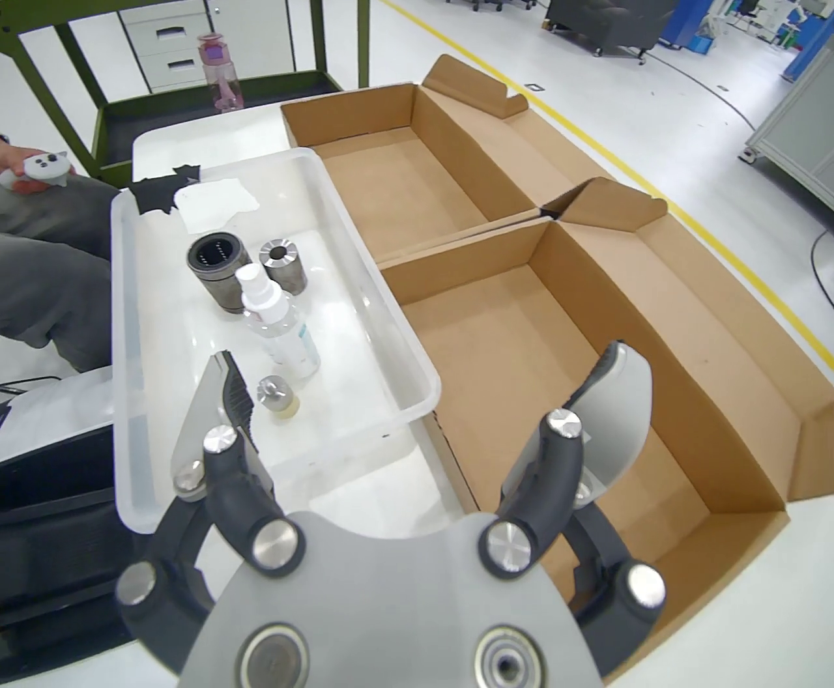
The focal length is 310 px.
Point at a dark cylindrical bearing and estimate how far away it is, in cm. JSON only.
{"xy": [214, 269], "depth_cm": 27.9}
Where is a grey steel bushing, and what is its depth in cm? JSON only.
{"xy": [284, 264], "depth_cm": 30.8}
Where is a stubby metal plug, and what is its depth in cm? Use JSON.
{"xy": [276, 394], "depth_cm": 24.9}
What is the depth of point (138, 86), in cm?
180.4
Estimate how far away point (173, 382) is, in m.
0.296
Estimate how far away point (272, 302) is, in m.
0.213
